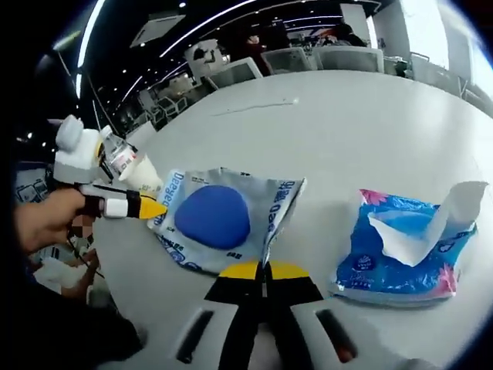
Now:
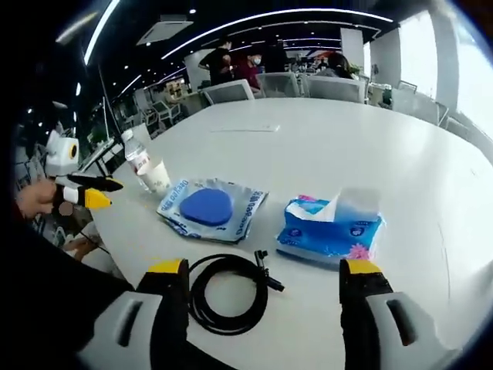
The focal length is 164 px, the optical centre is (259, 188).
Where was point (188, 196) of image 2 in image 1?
[185, 199]
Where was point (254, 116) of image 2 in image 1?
[265, 92]
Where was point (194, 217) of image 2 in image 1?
[194, 234]
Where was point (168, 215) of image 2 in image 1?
[160, 230]
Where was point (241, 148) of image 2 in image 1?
[255, 127]
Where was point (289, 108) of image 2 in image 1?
[305, 80]
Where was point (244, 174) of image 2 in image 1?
[262, 159]
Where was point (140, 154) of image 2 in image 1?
[122, 153]
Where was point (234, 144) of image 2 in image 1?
[246, 123]
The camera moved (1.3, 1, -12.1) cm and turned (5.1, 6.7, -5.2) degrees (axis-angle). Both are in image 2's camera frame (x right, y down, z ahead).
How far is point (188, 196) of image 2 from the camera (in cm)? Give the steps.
Match in image 1: (185, 199)
Lens distortion: too large to triangulate
Estimated depth ≈ 33.1 cm
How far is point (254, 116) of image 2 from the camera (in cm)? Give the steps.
Match in image 1: (265, 92)
Lens distortion: too large to triangulate
Estimated depth ≈ 75.4 cm
